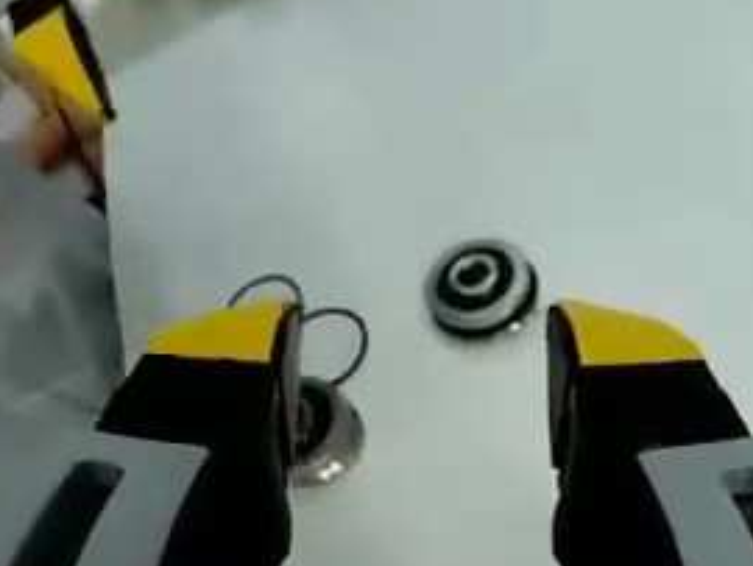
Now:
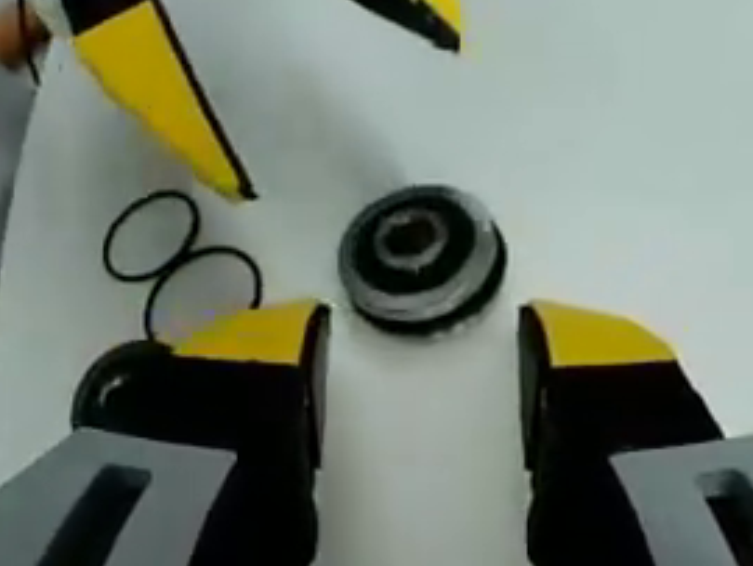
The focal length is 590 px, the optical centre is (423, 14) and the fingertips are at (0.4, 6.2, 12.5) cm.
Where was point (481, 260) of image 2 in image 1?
[524, 281]
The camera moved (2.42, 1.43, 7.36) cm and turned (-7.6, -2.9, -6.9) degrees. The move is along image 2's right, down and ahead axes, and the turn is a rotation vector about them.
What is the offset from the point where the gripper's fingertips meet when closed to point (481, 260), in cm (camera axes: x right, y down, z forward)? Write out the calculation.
Same point in image 1: (524, 281)
Lens distortion: too large to triangulate
Estimated depth ≈ 13.3 cm
Right of the camera ≈ 1.4 cm
Down from the camera ≈ 6.0 cm
Offset = (right, down, depth) − fingertips = (1.4, 6.0, 13.3) − (0.4, 6.2, 12.5) = (1.0, -0.2, 0.8) cm
If I closed now, would that point be between the fingertips? maybe
